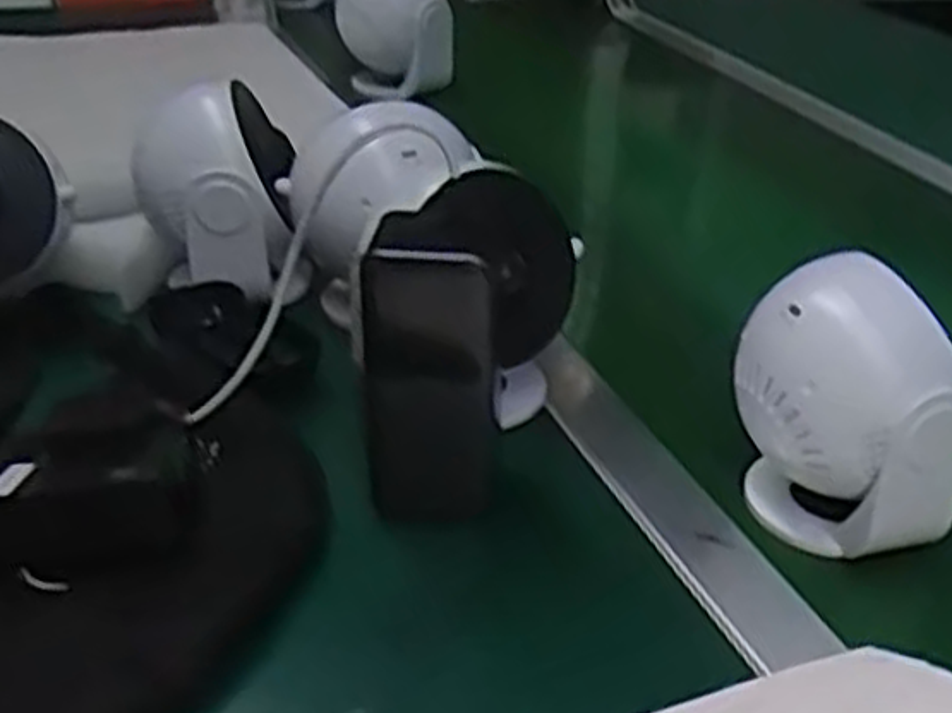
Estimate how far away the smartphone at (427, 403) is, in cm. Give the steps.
Opposite edges: (428, 253), (432, 522)
True size across the line of sight ≈ 11.3 cm
Size in pixels = √((432 − 428)² + (522 − 253)²) = 269 px
Focal length ≈ 1170 px
Distance = focal length × true size ÷ size in pixels = 1170 × 11.3 ÷ 269 = 49.1 cm
